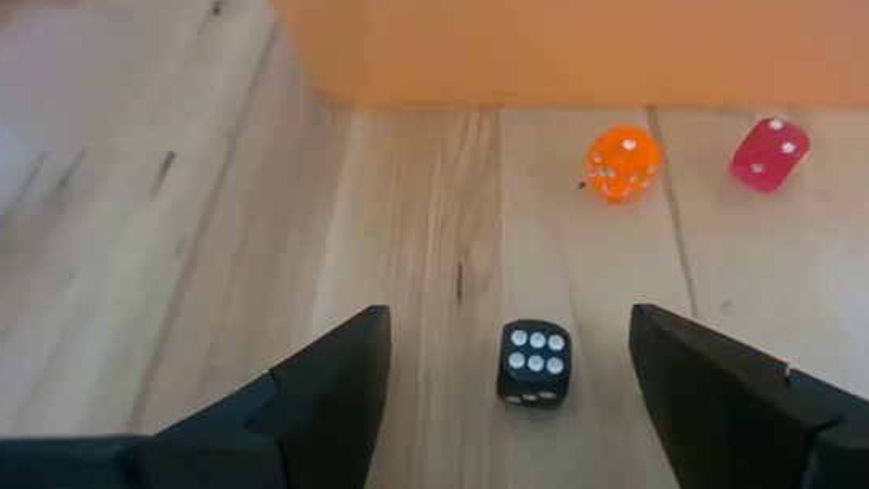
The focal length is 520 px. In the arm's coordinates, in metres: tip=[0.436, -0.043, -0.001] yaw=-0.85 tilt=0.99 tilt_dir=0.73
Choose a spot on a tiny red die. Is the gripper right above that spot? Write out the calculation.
Tiny red die: at (768, 153)
Where the gripper would land: (517, 317)
Gap right in the picture ≈ 0.067 m
Gap up in the picture ≈ 0.044 m
Picture right, in the arm's axes = (cos(yaw), sin(yaw)) = (cos(-0.85), sin(-0.85)) = (0.660, -0.751)
Picture up, in the arm's axes = (-sin(yaw), cos(yaw)) = (0.751, 0.660)
Move = gap right × picture right + gap up × picture up = 0.067 × (0.660, -0.751) + 0.044 × (0.751, 0.660) = (0.077, -0.021) m
New position = tip + move = (0.436, -0.043) + (0.077, -0.021) = (0.513, -0.064) m
Length of the move = √(0.077² + (-0.021)²) = 0.080 m
Lined up (within 0.02 m)? 0.080 ≥ 0.02, so no
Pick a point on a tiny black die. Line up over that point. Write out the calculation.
Tiny black die: at (533, 363)
Where the gripper would land: (517, 317)
Gap right in the picture ≈ 0.003 m
Gap up in the picture ≈ -0.010 m
Picture right, in the arm's axes = (cos(yaw), sin(yaw)) = (cos(-0.85), sin(-0.85)) = (0.660, -0.751)
Picture up, in the arm's axes = (-sin(yaw), cos(yaw)) = (0.751, 0.660)
Move = gap right × picture right + gap up × picture up = 0.003 × (0.660, -0.751) + (-0.010) × (0.751, 0.660) = (-0.006, -0.009) m
New position = tip + move = (0.436, -0.043) + (-0.006, -0.009) = (0.430, -0.052) m
Length of the move = √((-0.006)² + (-0.009)²) = 0.011 m
Lined up before the move (within 0.02 m)? 0.011 < 0.02, so yes
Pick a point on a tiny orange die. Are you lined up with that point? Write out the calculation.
Tiny orange die: at (622, 162)
Where the gripper would land: (517, 317)
Gap right in the picture ≈ 0.029 m
Gap up in the picture ≈ 0.040 m
Picture right, in the arm's axes = (cos(yaw), sin(yaw)) = (cos(-0.85), sin(-0.85)) = (0.660, -0.751)
Picture up, in the arm's axes = (-sin(yaw), cos(yaw)) = (0.751, 0.660)
Move = gap right × picture right + gap up × picture up = 0.029 × (0.660, -0.751) + 0.040 × (0.751, 0.660) = (0.049, 0.005) m
New position = tip + move = (0.436, -0.043) + (0.049, 0.005) = (0.485, -0.038) m
Length of the move = √(0.049² + 0.005²) = 0.049 m
Lined up (within 0.02 m)? 0.049 ≥ 0.02, so no
